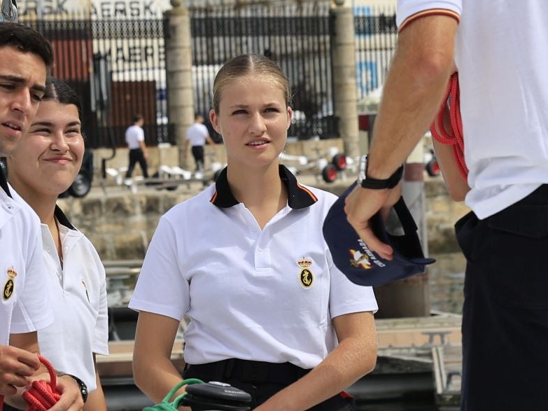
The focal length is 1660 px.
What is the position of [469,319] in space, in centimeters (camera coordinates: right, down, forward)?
(36, 21, 307)

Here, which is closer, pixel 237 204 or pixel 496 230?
pixel 496 230

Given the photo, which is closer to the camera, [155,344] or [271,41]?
[155,344]

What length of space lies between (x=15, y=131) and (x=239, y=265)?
757 millimetres

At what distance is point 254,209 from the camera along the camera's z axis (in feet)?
15.0

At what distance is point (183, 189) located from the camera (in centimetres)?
2879

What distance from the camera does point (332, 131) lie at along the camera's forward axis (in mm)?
34658

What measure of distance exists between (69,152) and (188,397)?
163cm

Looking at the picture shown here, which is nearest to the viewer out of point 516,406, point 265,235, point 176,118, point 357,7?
point 516,406

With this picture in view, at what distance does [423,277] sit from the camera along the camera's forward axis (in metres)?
13.0

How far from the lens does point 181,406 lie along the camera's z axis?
3691 mm

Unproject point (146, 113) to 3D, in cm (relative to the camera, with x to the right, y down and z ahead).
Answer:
(-277, -201, 3597)

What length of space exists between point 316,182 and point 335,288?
996 inches

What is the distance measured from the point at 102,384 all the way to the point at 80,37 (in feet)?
77.3

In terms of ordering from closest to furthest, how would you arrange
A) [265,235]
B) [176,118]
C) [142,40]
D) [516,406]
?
1. [516,406]
2. [265,235]
3. [176,118]
4. [142,40]

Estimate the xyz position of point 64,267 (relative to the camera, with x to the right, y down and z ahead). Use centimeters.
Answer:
(-61, 18, 479)

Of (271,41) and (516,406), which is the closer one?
(516,406)

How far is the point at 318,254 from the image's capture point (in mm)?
4532

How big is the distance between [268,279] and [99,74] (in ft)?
97.7

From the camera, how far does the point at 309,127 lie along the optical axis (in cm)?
3442

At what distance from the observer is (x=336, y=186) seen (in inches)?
1113

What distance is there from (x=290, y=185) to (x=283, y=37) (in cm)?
3081

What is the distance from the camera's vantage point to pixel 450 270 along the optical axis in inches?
915
